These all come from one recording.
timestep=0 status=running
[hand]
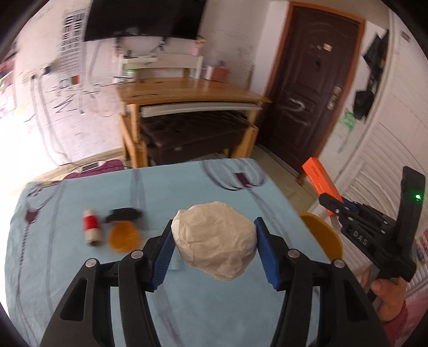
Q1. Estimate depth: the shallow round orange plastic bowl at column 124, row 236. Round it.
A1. 17 centimetres, roughly.

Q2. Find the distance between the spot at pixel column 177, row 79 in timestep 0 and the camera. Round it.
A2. Around 117 centimetres.

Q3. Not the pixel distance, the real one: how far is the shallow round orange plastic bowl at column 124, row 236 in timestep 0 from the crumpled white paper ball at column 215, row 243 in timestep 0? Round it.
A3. Estimated: 14 centimetres.

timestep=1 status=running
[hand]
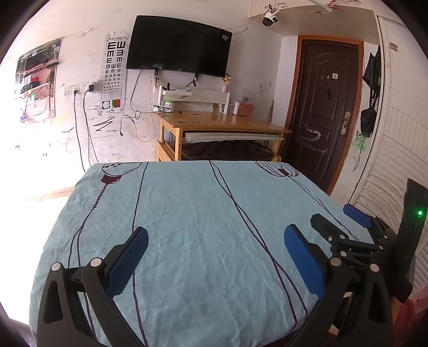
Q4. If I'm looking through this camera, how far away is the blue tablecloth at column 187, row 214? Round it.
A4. Somewhere near 24 centimetres.

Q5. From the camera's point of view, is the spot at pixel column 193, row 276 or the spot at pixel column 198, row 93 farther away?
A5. That would be the spot at pixel column 198, row 93.

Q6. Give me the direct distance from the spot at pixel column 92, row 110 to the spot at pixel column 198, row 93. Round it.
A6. Just about 101 centimetres.

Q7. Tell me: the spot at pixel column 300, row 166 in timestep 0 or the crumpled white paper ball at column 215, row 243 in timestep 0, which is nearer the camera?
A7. That's the crumpled white paper ball at column 215, row 243 in timestep 0.

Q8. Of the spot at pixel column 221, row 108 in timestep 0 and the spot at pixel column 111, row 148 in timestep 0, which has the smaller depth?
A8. Should be the spot at pixel column 221, row 108 in timestep 0.

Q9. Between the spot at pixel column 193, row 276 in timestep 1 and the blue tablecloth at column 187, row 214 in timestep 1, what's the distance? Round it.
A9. The distance is about 11 centimetres.

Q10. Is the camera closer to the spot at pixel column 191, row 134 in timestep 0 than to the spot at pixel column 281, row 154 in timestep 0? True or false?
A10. True.

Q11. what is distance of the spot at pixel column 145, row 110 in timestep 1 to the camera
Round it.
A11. It's roughly 128 centimetres from the lens.

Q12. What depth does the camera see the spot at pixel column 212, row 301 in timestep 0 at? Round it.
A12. Roughly 16 centimetres from the viewpoint.

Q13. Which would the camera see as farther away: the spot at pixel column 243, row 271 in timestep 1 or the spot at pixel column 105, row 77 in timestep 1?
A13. The spot at pixel column 105, row 77 in timestep 1 is the more distant one.

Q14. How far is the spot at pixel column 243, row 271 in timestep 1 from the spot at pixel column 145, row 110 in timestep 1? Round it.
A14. About 149 centimetres, straight-line.

